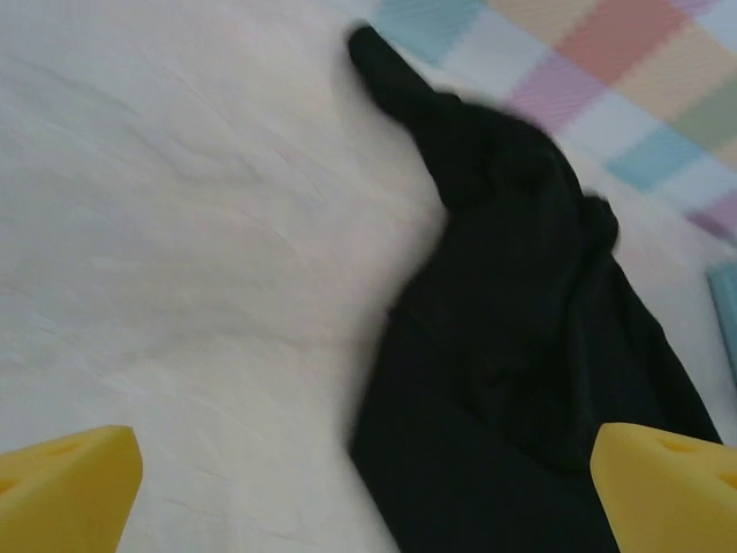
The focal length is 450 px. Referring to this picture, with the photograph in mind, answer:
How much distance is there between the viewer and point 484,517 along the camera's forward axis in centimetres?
25.9

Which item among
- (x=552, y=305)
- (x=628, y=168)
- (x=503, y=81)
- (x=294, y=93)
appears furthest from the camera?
(x=628, y=168)

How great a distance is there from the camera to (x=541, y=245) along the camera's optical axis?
321 mm

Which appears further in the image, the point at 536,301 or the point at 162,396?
the point at 536,301

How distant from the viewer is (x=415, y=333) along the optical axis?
0.31 meters

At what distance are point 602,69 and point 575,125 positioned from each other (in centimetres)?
7.3

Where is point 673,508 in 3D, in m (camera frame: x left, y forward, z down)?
(-0.049, 0.071, 0.037)

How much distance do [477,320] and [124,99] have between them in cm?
27.9

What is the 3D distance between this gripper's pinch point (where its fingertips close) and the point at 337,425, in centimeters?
19.0

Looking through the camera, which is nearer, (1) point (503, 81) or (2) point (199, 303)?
(2) point (199, 303)

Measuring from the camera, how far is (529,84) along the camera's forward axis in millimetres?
500

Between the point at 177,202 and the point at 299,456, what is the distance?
0.17 meters

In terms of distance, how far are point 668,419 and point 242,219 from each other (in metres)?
0.39

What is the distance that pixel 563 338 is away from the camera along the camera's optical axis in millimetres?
320

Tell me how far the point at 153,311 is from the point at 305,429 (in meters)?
0.11

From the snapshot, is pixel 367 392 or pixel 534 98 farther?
pixel 534 98

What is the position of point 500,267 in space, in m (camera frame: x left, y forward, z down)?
(-0.099, 0.323, -0.007)

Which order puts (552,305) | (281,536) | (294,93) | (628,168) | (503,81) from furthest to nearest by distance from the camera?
(628,168) > (503,81) > (294,93) > (552,305) > (281,536)

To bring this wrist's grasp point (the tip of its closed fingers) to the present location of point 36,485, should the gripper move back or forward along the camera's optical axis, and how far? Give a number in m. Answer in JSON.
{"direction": "back", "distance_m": 0.026}

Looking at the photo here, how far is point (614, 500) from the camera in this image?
8.7cm

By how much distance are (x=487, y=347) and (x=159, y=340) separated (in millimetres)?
205

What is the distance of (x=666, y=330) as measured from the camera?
1.604 ft

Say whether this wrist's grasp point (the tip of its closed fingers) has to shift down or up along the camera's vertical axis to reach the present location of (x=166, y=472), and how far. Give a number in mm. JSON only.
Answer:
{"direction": "down", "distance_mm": 61}

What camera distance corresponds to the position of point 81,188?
10.23 inches

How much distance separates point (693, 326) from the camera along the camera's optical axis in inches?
20.40

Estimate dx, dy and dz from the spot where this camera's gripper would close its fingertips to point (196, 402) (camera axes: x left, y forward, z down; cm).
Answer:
(9.0, 15.0, 3.2)

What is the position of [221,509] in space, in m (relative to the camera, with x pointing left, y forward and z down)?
(0.071, 0.227, 0.117)
